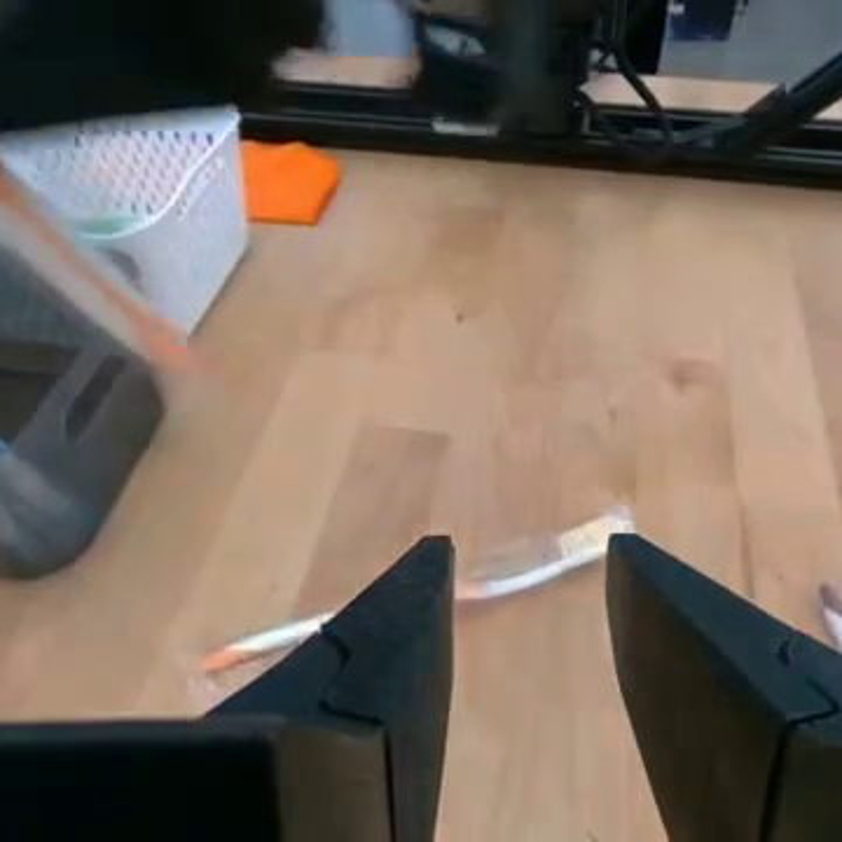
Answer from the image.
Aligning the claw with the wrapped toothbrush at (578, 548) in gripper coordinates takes 44 millimeters right and 108 millimeters down.
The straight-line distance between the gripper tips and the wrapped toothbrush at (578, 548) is 231 millimeters.
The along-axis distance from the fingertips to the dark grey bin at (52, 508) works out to 180 millimeters.
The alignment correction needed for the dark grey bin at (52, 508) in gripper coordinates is 175 millimeters left and 80 millimeters down.
